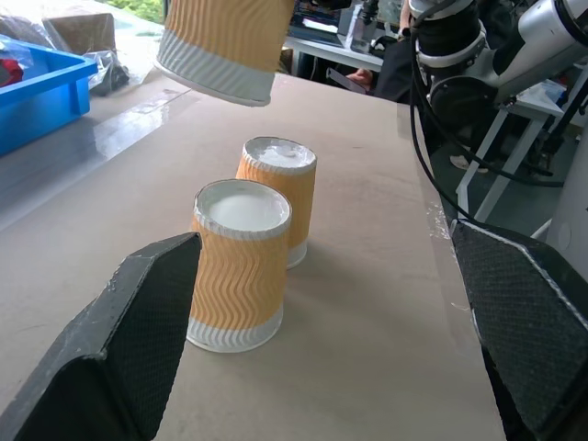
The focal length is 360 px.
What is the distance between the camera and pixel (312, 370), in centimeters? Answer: 21.9 cm
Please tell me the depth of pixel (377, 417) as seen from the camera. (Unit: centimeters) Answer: 20.4 cm
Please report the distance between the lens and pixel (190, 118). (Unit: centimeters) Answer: 49.1 cm
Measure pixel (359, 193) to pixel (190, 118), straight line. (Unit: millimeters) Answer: 252 mm
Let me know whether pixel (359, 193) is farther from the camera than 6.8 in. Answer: Yes
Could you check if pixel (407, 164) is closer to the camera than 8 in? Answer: No
